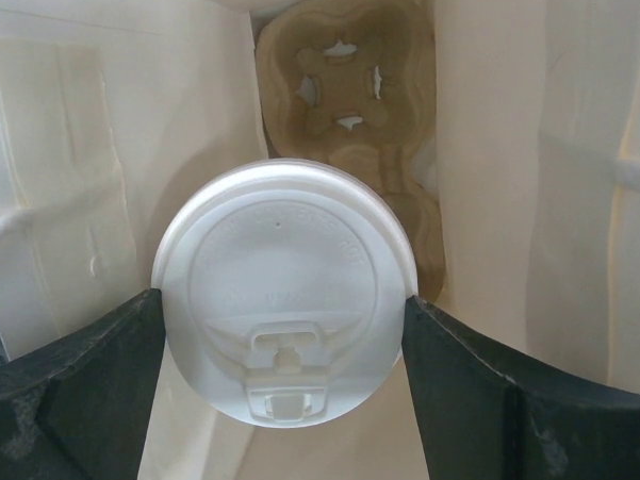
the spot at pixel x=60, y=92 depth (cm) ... 11.1
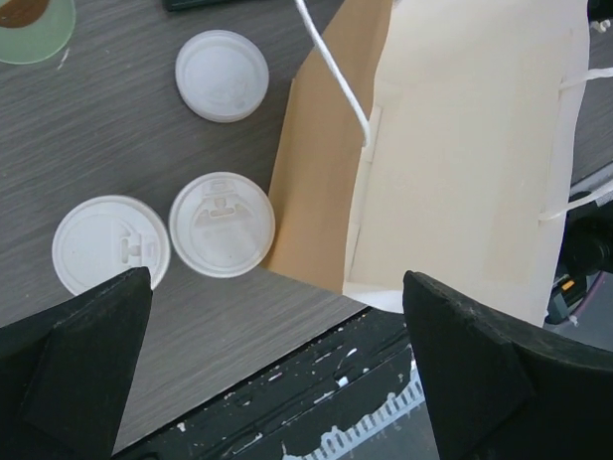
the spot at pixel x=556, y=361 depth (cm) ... 7.3
